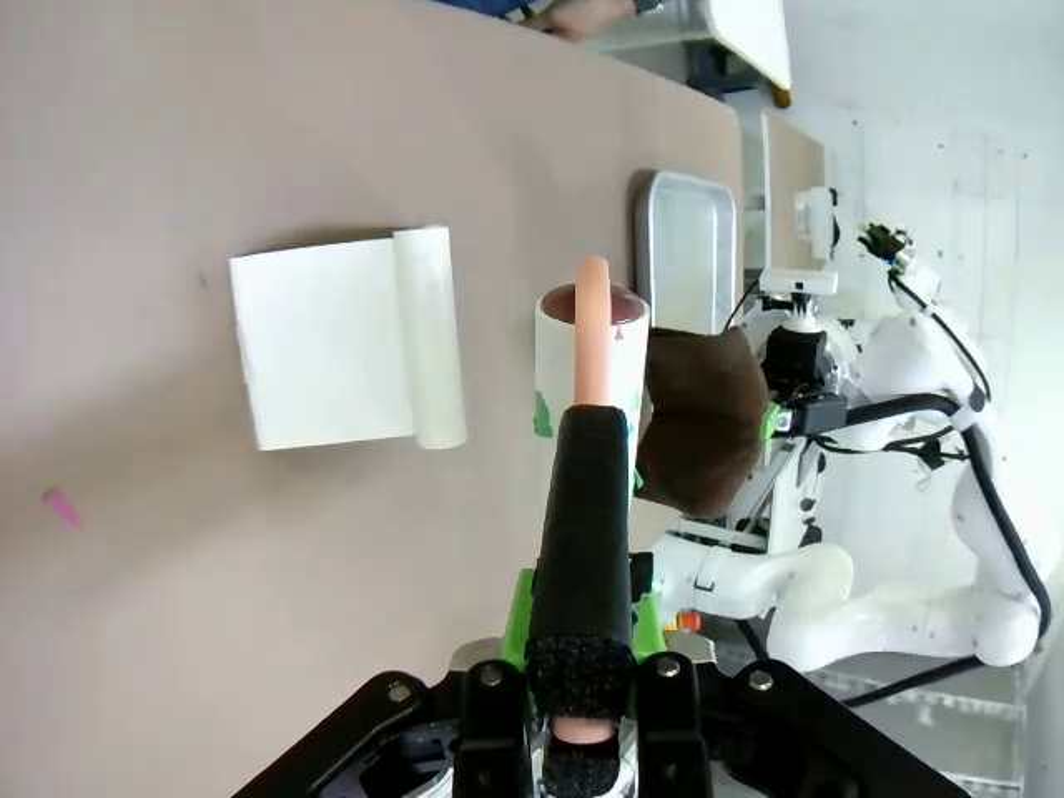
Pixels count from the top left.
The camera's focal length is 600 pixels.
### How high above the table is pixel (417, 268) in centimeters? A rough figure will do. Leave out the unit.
8

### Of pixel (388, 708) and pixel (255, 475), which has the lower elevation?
pixel (255, 475)

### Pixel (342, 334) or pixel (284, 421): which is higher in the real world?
pixel (342, 334)

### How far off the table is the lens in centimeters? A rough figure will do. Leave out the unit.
29

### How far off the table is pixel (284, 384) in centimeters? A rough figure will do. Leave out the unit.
2

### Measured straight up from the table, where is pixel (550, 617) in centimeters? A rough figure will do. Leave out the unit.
23

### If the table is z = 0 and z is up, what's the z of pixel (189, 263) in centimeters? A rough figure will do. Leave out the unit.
0

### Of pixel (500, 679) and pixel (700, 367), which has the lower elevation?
pixel (700, 367)

